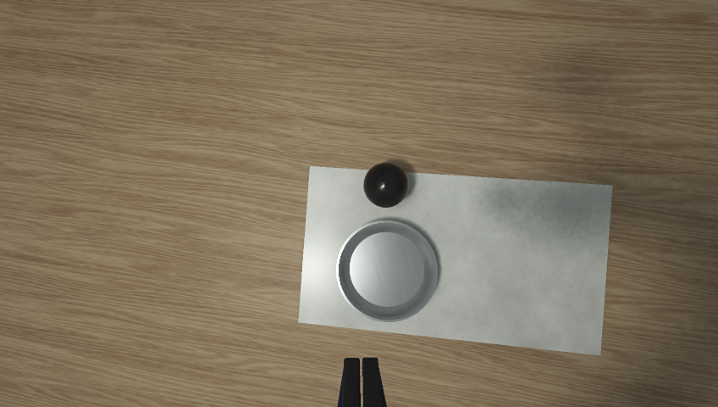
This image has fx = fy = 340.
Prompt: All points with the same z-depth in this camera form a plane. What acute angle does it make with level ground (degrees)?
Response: 6°

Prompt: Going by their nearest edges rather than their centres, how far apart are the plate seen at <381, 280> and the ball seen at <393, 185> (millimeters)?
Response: 18 mm

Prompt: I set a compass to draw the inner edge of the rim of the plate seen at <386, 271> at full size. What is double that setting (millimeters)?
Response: 125 mm

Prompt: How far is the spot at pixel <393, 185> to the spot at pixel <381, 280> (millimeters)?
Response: 134 mm

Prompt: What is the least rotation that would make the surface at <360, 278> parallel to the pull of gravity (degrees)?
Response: 90°

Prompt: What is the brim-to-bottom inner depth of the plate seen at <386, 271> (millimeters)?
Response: 13 mm

